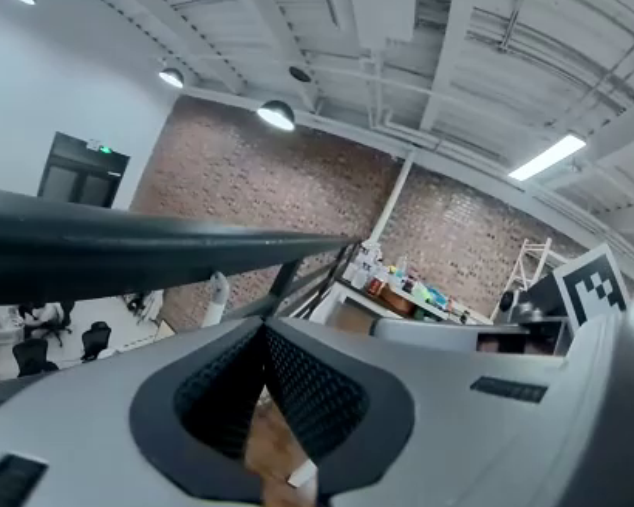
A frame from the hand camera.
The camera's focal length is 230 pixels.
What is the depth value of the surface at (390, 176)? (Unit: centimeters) 369.3
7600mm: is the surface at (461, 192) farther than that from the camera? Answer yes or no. no
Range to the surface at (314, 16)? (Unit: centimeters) 179.2
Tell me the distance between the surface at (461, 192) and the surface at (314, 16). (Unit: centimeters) 329.0
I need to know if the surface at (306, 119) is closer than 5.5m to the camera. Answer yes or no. yes
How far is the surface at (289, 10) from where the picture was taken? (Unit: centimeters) 175.5
